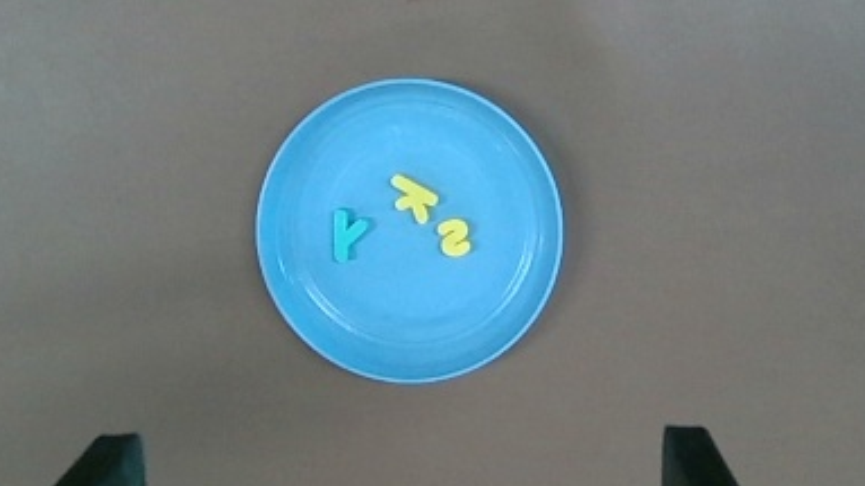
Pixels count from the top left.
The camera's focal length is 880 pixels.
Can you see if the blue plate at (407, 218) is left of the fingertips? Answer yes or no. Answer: Yes
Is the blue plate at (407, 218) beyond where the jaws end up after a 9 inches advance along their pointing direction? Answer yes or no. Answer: Yes
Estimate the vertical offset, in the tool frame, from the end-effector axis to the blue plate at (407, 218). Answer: Down 1.6 inches
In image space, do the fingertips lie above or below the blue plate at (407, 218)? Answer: Below
